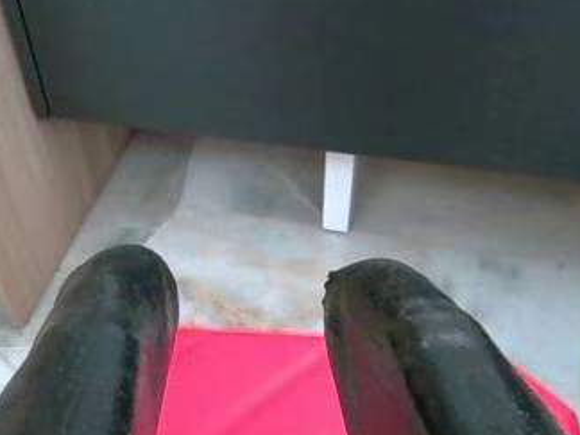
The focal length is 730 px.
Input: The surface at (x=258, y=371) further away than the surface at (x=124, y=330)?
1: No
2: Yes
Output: 2
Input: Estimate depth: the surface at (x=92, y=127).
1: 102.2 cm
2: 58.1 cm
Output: 1
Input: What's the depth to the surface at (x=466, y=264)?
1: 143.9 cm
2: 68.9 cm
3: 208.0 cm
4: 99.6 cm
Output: 4
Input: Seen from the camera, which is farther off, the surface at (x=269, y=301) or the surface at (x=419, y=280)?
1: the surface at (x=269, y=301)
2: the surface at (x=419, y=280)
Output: 1
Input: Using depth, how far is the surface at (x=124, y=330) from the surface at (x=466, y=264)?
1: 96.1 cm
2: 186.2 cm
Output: 1
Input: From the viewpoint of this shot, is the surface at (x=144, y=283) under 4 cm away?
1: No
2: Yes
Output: 1
